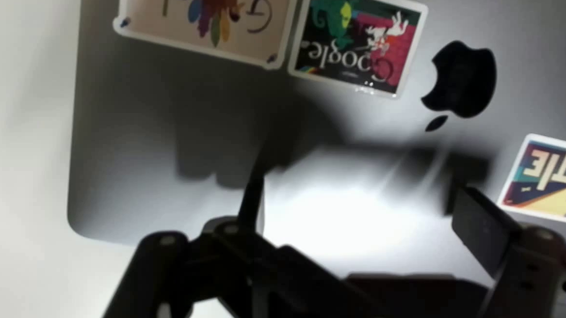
Identify whichever of the spot at (x=78, y=183) and the spot at (x=45, y=289) lies farther from the camera. Use a full sentence.
Between the spot at (x=78, y=183) and the spot at (x=45, y=289), the one lying at greater depth is the spot at (x=45, y=289).
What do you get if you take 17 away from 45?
28
How far away does the spot at (x=109, y=277) sit from the point where this was shot (mm)? Roughly is fine. Use a full sentence.
From the lens, the spot at (x=109, y=277) is about 212 mm away.
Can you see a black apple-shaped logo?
Yes, I can.
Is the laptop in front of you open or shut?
The laptop looks shut, with its outer lid facing you.
How far away from the viewer does the lid at (x=122, y=175) sit (mm)? Roughly is fine. Use a full sentence.
The estimated depth of the lid at (x=122, y=175) from the camera is 164 mm.
What is the direct line distance between the lid at (x=122, y=175) and the spot at (x=78, y=183) (mm)? Roughly is fine. Use a full sentence.
The 3D distance between the lid at (x=122, y=175) and the spot at (x=78, y=183) comes to 23 mm.
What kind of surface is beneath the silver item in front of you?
It is resting on a plain, pale surface.
